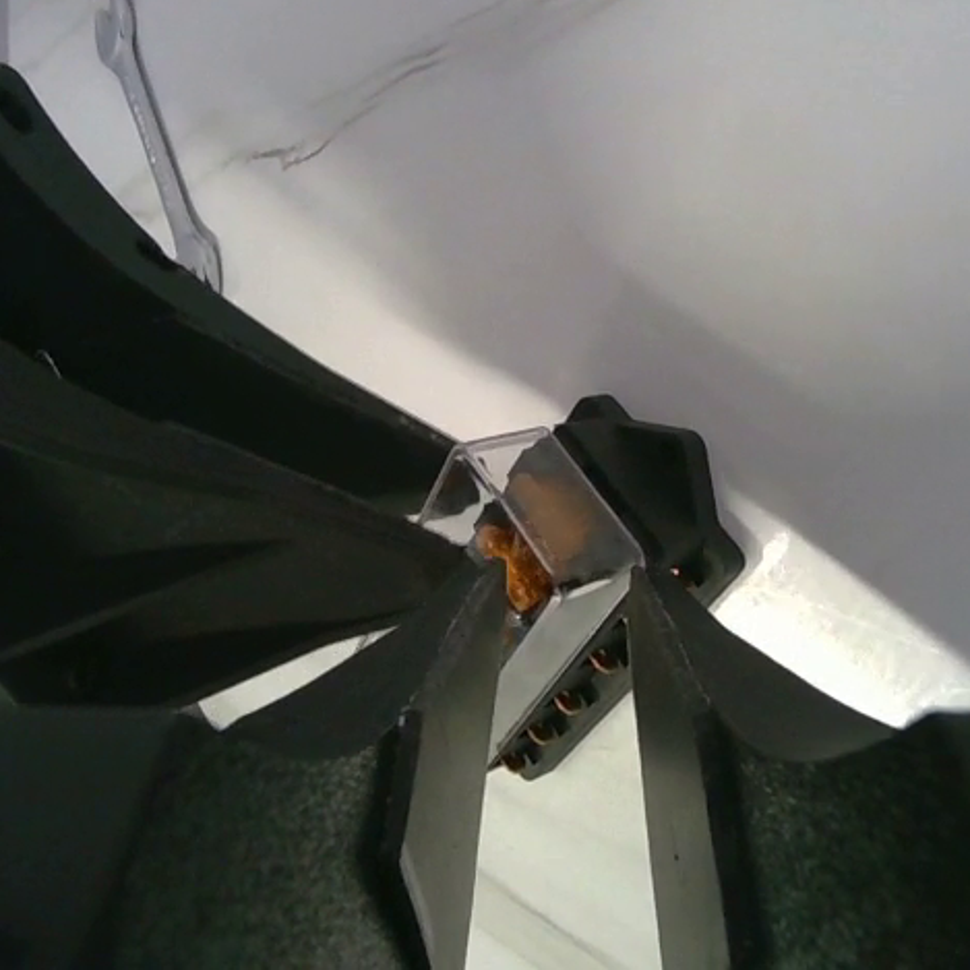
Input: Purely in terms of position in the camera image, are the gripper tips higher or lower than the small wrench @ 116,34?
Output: In the camera image, the gripper tips appear lower than the small wrench @ 116,34.
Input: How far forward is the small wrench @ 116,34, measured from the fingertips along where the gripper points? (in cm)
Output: 30.9 centimetres.
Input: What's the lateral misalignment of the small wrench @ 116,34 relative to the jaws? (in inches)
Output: That's 8.1 inches left.
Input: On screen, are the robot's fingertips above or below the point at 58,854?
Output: In the picture, the robot's fingertips are above the point at 58,854.
